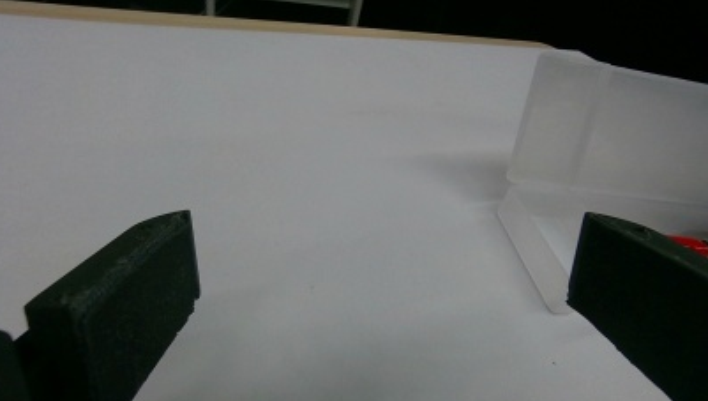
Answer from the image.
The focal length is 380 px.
pixel (385, 368) z distance from camera:
5.7 in.
pixel (385, 368) ↔ pixel (564, 80) distance:
6.8 in.
pixel (345, 168) → pixel (514, 257) length:
4.3 in.
range to pixel (514, 257):
8.2 in.
